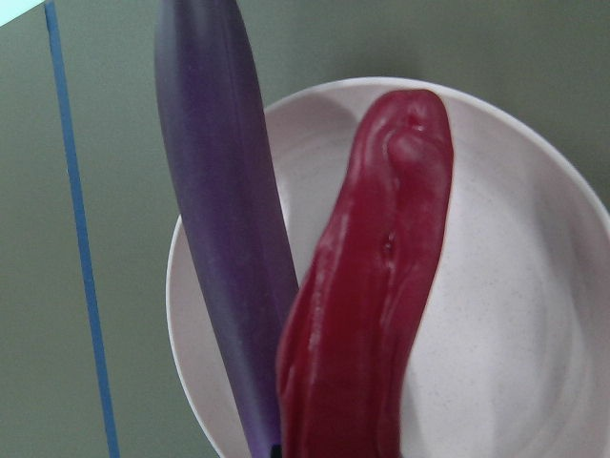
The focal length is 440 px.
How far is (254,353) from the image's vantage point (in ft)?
0.55

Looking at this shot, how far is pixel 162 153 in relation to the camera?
0.859ft

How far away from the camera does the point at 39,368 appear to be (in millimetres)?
333

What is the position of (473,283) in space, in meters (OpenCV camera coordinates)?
(0.070, 0.022, 0.184)

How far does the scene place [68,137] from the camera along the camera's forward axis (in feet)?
0.98

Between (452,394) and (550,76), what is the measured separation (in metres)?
0.14

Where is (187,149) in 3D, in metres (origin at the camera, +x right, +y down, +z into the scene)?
(-0.041, -0.029, 0.155)

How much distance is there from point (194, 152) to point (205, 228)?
0.03 meters

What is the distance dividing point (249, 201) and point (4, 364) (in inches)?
12.51

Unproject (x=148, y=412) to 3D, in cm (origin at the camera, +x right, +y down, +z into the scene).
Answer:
(-10.1, 11.7, 28.4)

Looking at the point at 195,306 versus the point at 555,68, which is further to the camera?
the point at 195,306

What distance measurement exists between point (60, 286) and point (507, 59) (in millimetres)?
309

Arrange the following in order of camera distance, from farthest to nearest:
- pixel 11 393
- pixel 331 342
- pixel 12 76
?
pixel 11 393
pixel 12 76
pixel 331 342

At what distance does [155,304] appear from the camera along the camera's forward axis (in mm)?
274

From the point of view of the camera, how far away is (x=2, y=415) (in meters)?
0.36

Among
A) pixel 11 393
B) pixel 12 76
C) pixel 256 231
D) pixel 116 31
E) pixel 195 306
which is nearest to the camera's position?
pixel 256 231

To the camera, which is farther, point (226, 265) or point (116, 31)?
point (116, 31)

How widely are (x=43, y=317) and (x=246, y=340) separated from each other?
23.5 centimetres

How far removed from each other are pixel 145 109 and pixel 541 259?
0.23m

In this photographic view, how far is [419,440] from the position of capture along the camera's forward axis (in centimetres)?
19.9

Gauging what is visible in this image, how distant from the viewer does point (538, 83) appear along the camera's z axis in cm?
17.2

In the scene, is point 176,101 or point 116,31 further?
point 116,31

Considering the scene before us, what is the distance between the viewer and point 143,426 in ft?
0.94
